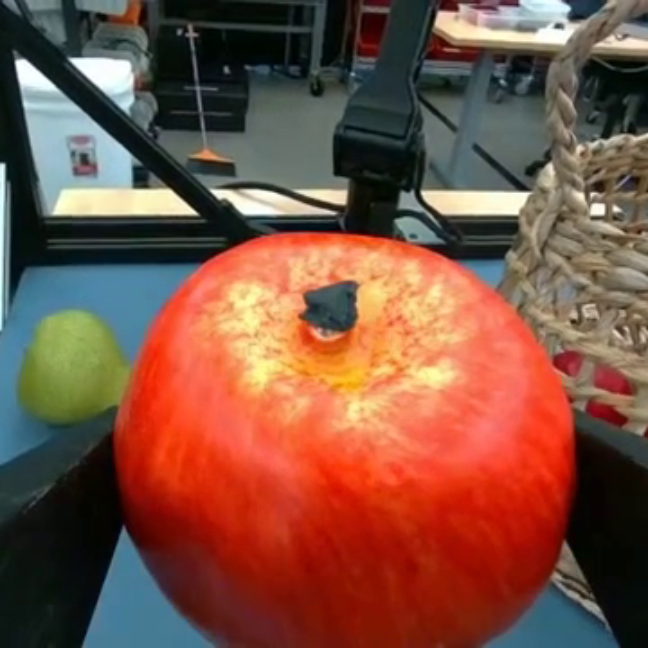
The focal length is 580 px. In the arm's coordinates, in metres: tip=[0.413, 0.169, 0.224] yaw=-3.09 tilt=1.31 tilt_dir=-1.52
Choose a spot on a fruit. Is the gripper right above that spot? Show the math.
Fruit: pixel (342, 431)
Going straight down, the gripper lands at: (332, 425)
Error right in the image ~ -0.002 m
Error up in the image ~ -0.028 m
Image right, in the arm's axes = (cos(yaw), sin(yaw)) = (cos(-3.09), sin(-3.09)) = (-0.999, -0.052)
Image up, in the arm's axes = (-sin(yaw), cos(yaw)) = (0.052, -0.999)
Move = error right * image right + error up * image up = -0.002 * (-0.999, -0.052) + (-0.028) * (0.052, -0.999) = (0.001, 0.028) m
Goal = tip + move = (0.413, 0.169) + (0.001, 0.028) = (0.414, 0.197) m
Length of the move = sqrt(0.001**2 + 0.028**2) = 0.028 m
Lined up (within 0.02 m)? 0.028 >= 0.02, so no
